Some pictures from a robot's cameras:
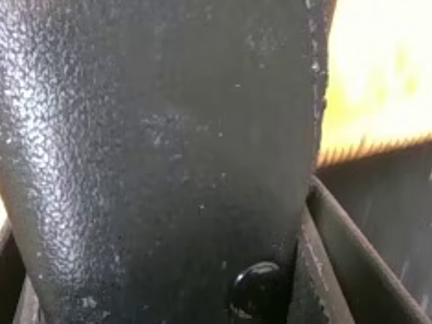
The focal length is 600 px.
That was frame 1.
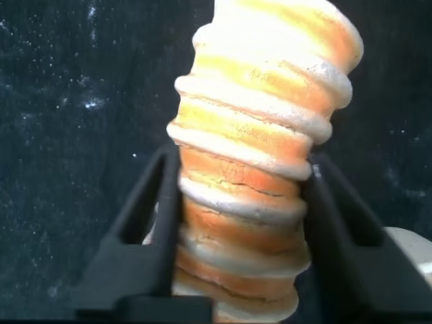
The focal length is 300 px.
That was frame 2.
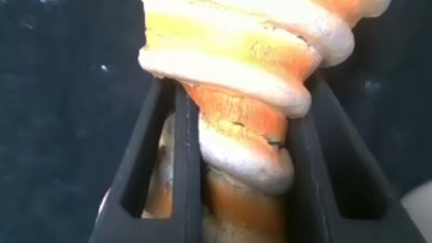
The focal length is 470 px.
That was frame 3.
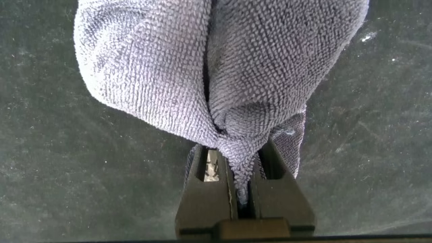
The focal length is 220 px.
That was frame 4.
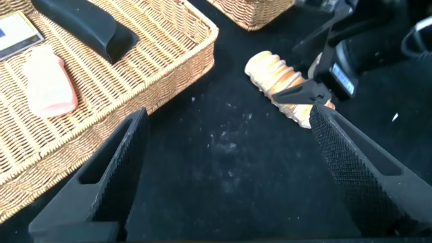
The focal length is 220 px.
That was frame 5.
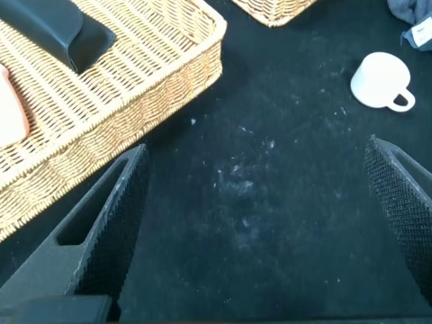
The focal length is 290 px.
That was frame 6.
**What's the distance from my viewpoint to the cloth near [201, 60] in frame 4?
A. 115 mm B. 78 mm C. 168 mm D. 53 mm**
B. 78 mm

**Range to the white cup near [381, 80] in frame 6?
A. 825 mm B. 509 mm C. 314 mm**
C. 314 mm

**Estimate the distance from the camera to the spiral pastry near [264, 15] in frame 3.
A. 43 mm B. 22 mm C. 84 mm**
C. 84 mm

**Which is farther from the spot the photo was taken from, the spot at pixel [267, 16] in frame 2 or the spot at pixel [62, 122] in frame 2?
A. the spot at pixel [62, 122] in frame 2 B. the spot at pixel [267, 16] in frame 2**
A. the spot at pixel [62, 122] in frame 2

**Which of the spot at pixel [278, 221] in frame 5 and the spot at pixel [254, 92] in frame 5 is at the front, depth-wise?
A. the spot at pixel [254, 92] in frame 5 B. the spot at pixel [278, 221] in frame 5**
B. the spot at pixel [278, 221] in frame 5

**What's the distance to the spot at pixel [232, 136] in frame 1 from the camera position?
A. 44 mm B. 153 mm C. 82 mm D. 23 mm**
C. 82 mm

